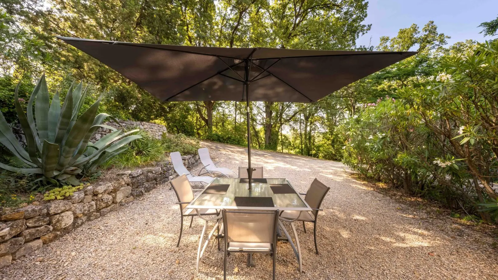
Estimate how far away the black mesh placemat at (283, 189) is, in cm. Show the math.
Edge pixels: (271, 189), (293, 188)
Physical span ~ 33.7 cm
Apparent span = sqrt((293 - 271)**2 + (189 - 188)**2) = 22 px
Focal length ~ 170 px
Depth = focal length * physical span / apparent span = 170 * 33.7 / 22 = 260.4 cm
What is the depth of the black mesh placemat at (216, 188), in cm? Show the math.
Edge pixels: (203, 193), (229, 185)
Physical span ~ 41.4 cm
Apparent span = sqrt((229 - 203)**2 + (193 - 185)**2) = 27 px
Depth = focal length * physical span / apparent span = 170 * 41.4 / 27 = 260.7 cm
